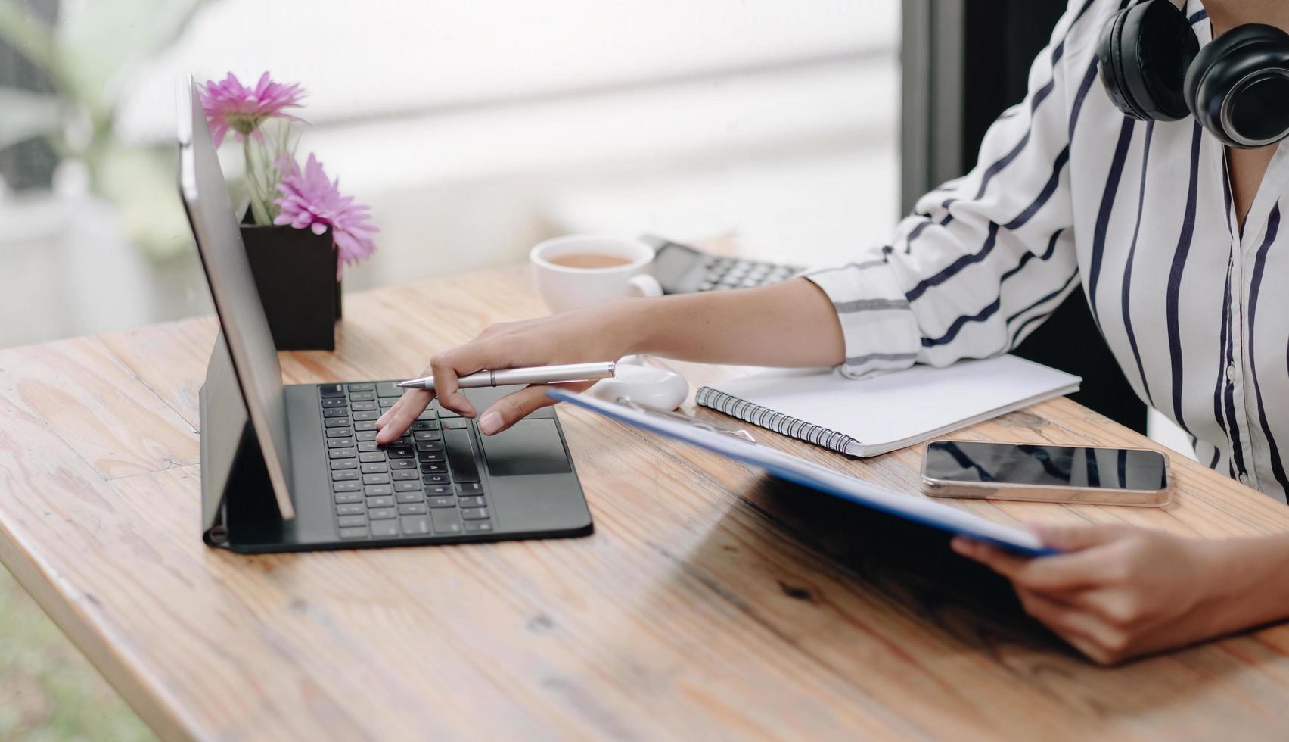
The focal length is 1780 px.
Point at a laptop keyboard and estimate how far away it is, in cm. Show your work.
Position in the image: (400, 469)
Opposite edges: (318, 403), (490, 532)
Size in pixels = √((490 − 318)² + (532 − 403)²) = 215 px
Actual size ≈ 12.2 cm
Distance from the camera = focal length × actual size ÷ size in pixels = 1780 × 12.2 ÷ 215 = 101.0 cm
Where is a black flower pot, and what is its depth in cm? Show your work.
Position in the image: (296, 284)
Opposite edges: (274, 227), (318, 349)
Size in pixels = √((318 − 274)² + (349 − 227)²) = 130 px
Actual size ≈ 8.9 cm
Distance from the camera = focal length × actual size ÷ size in pixels = 1780 × 8.9 ÷ 130 = 121.9 cm
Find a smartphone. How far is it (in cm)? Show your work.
Position in the image: (1045, 471)
Opposite edges: (922, 466), (1169, 481)
Size in pixels = √((1169 − 922)² + (481 − 466)²) = 247 px
Actual size ≈ 14.0 cm
Distance from the camera = focal length × actual size ÷ size in pixels = 1780 × 14.0 ÷ 247 = 100.9 cm
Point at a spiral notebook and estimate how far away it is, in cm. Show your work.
Position in the image: (884, 401)
Opposite edges: (701, 404), (1078, 388)
Size in pixels = √((1078 − 701)² + (404 − 388)²) = 377 px
Actual size ≈ 23.8 cm
Distance from the camera = focal length × actual size ÷ size in pixels = 1780 × 23.8 ÷ 377 = 112.4 cm
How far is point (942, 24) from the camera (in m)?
1.695
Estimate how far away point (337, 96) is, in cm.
148.5
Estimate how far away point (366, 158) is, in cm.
151.9
